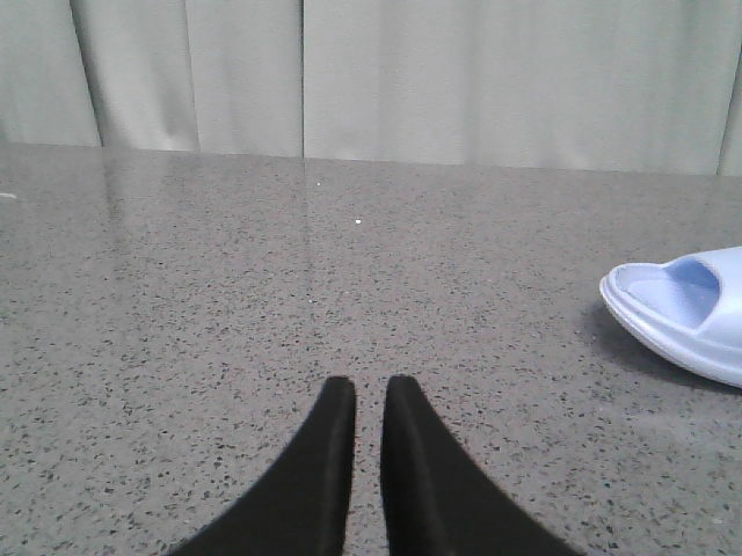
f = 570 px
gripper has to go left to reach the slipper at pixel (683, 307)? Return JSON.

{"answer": false}

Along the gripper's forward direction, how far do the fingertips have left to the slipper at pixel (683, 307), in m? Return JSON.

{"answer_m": 0.162}

